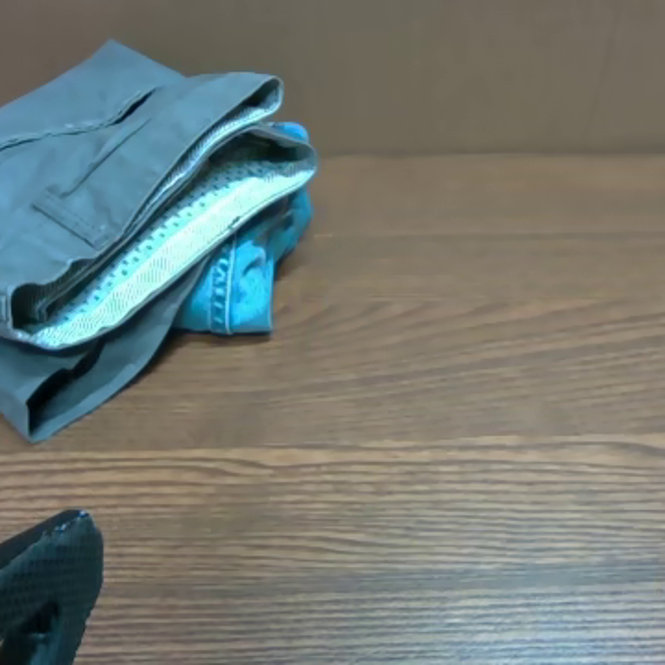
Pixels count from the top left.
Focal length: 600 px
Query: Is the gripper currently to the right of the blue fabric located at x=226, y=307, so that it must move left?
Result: yes
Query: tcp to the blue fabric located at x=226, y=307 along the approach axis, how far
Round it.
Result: Around 26 centimeters to go.
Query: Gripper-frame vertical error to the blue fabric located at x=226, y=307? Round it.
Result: You'd move 7 centimeters down.
